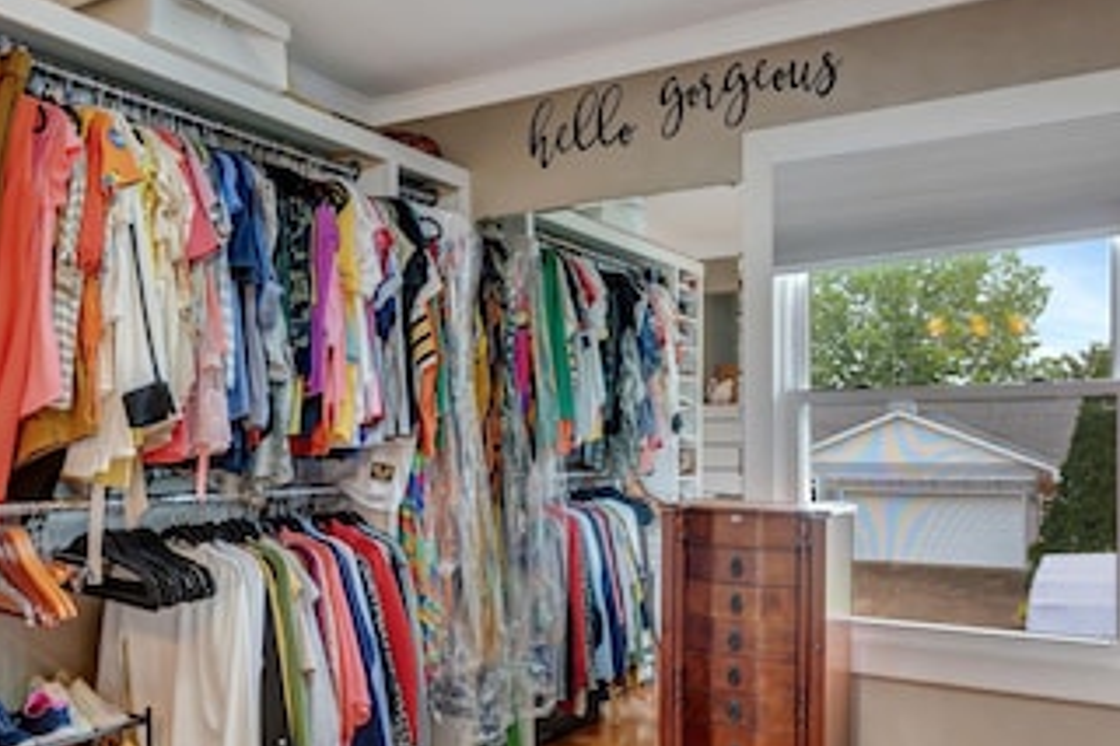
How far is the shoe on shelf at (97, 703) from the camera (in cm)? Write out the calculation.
Endpoints: (67, 681), (124, 725)
True span ≈ 17.7 cm
Apparent span = √((124 − 67)² + (725 − 681)²) = 72 px
Focal length ≈ 1040 px
Distance from the camera = focal length × true span ÷ apparent span = 1040 × 17.7 ÷ 72 = 255.7 cm
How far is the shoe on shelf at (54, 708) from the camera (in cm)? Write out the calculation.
Endpoints: (19, 716), (88, 716)
True span ≈ 16.2 cm
Apparent span = 88 − 19 = 69 px
Distance from the camera = focal length × true span ÷ apparent span = 1040 × 16.2 ÷ 69 = 244.2 cm
